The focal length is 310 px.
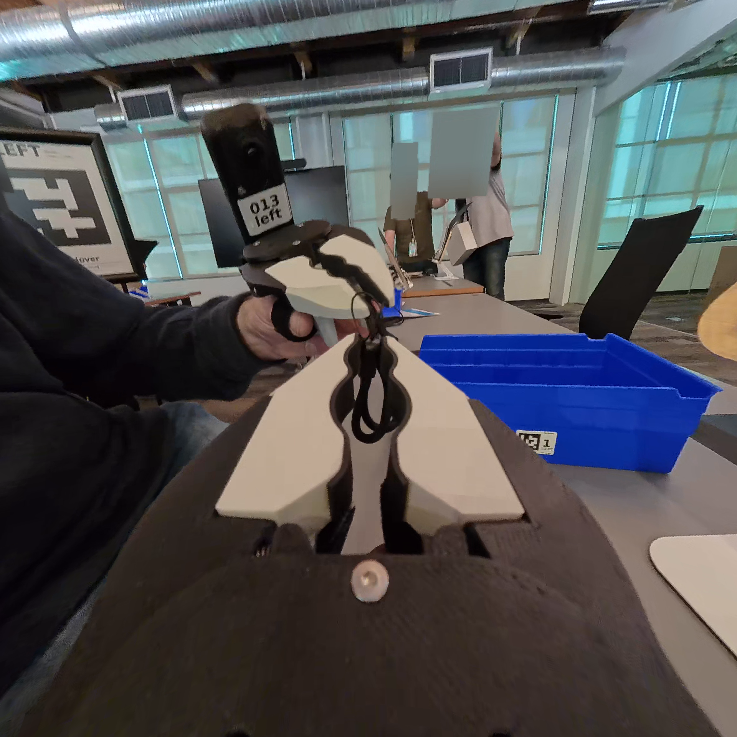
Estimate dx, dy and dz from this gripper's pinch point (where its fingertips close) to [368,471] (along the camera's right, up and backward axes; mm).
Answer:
(-1, -135, -209)

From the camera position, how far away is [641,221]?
110.7 centimetres

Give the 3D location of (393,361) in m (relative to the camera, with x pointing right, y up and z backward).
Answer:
(0.009, 0.002, -0.114)

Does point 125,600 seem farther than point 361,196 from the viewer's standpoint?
No

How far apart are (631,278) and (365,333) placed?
123.3cm

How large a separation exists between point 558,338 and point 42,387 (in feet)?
2.10

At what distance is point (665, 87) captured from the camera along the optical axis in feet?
12.71

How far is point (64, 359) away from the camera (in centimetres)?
34.6

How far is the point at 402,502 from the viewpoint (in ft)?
0.24

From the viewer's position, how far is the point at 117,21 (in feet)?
7.98

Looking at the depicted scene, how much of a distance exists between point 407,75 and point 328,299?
480.2 cm

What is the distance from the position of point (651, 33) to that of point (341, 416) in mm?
5324

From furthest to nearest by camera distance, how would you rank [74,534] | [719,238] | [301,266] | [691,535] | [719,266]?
[719,238]
[719,266]
[74,534]
[691,535]
[301,266]

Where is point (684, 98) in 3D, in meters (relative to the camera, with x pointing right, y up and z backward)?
(3.990, 3.405, -3.898)

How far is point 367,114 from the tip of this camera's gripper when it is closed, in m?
5.46

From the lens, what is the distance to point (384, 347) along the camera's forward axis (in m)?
0.12

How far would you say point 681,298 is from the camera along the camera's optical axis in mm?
4378

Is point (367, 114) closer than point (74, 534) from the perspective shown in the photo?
No

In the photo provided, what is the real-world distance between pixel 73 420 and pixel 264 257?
270mm

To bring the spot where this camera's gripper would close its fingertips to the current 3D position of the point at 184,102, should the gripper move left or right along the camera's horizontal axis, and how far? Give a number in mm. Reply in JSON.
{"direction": "left", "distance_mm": 2228}

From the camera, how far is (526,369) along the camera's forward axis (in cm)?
50.2

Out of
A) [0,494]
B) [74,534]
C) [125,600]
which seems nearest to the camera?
[125,600]

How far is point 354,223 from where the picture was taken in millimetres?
4859

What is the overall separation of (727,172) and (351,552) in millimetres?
6722

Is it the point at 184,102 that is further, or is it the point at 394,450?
the point at 184,102

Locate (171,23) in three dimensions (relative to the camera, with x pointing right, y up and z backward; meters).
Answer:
(-1.560, 2.721, -2.442)

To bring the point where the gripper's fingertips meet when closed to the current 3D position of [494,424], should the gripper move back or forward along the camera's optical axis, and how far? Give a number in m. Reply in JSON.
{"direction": "back", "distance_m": 0.067}
